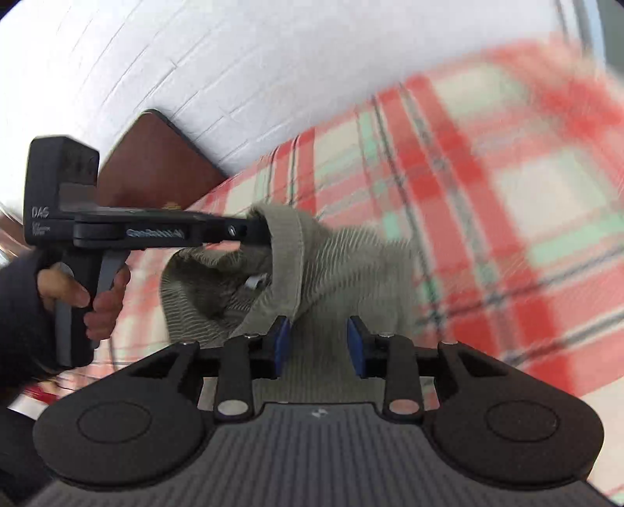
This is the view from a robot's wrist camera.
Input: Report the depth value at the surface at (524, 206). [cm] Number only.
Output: 21.3
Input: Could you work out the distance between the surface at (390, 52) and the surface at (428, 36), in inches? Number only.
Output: 2.9
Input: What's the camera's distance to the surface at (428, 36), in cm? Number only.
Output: 35.9
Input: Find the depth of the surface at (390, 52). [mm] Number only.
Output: 392
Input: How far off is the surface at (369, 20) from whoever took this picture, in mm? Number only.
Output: 349
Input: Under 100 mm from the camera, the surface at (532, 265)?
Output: No
